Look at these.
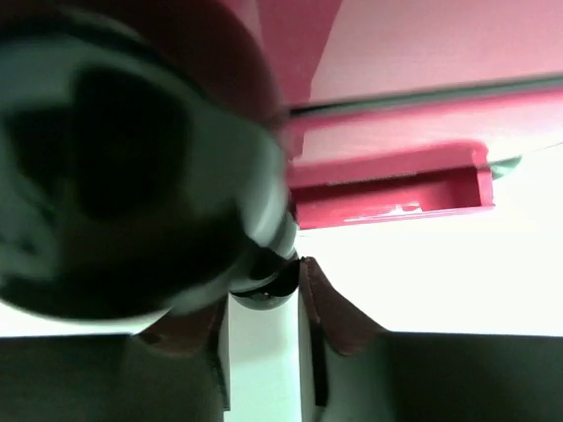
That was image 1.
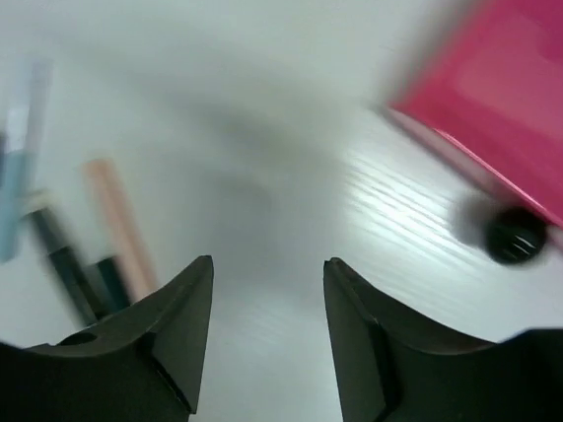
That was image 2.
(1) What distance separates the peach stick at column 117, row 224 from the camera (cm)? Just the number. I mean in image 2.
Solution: 23.4
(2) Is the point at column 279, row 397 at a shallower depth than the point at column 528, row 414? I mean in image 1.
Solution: No.
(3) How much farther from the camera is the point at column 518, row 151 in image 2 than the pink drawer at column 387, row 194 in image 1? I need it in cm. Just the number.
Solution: 4.9
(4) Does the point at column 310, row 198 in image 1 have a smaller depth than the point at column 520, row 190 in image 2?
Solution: Yes.
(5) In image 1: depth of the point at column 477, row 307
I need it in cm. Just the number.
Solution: 17.4
